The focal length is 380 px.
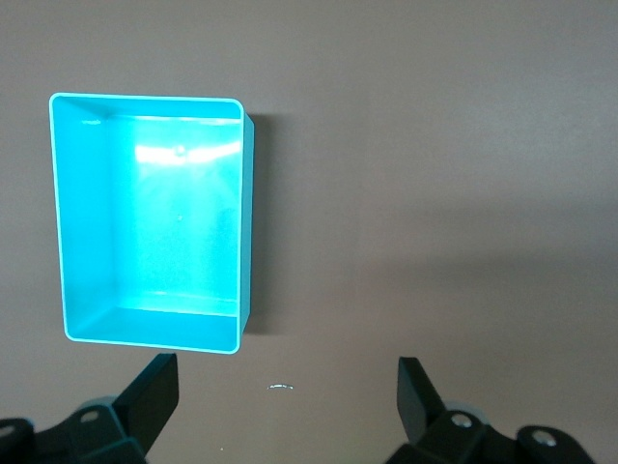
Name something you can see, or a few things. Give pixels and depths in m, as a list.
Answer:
- bin (150,217): 0.570 m

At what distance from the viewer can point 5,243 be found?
0.590 m

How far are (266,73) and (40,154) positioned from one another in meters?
0.367

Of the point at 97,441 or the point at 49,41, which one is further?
the point at 49,41

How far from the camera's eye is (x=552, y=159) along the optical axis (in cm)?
52.7

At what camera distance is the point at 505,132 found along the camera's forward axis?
0.525 meters

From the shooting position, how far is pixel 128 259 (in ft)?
1.908

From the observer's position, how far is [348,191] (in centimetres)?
54.9

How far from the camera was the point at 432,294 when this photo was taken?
0.563 meters

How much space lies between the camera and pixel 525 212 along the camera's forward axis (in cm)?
53.9

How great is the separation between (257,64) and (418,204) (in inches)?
12.06

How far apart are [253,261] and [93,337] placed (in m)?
0.238

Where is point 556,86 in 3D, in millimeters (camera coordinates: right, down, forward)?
(338, -207, 512)

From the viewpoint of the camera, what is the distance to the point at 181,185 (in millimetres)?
560

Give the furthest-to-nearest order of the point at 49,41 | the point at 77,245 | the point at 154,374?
the point at 49,41, the point at 77,245, the point at 154,374

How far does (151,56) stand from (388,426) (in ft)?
2.202

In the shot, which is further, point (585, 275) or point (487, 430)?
point (585, 275)

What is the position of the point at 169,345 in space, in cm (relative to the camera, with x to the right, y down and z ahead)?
(-19.0, 14.6, 49.7)
